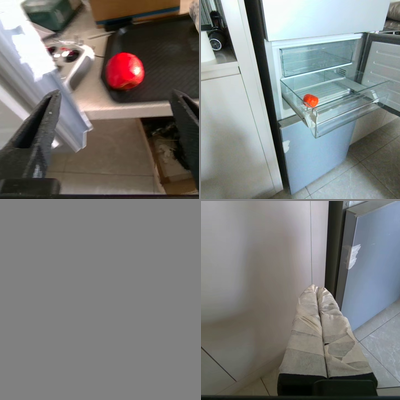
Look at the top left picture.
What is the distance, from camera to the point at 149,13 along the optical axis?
546mm

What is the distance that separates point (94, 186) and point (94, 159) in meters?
0.18

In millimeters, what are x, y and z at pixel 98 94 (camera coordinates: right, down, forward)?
(-4, -12, 429)

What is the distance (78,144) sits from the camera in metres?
0.40

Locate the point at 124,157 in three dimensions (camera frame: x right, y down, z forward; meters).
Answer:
(0.165, 0.393, 1.220)

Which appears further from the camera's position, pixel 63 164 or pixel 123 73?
pixel 63 164

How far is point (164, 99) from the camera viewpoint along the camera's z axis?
0.37m

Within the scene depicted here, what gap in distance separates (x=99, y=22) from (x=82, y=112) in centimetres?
34.0

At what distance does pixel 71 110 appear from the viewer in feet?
1.21

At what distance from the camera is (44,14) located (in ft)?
2.10

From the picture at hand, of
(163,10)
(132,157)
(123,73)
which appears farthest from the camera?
(132,157)

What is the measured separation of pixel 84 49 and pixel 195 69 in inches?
10.70

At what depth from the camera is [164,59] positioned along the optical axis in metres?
0.44

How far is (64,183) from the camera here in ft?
3.96

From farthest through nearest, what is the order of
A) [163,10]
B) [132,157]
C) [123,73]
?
[132,157]
[163,10]
[123,73]

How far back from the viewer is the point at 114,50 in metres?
0.48

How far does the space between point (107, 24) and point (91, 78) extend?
0.769 feet

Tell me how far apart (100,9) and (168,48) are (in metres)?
0.25

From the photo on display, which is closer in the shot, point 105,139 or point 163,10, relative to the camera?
point 163,10

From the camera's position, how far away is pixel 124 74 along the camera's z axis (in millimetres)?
360

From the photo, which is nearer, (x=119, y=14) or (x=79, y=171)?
(x=119, y=14)

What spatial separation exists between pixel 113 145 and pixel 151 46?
93.9 centimetres

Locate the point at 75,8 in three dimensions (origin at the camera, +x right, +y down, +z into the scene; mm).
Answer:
(-100, -372, 731)
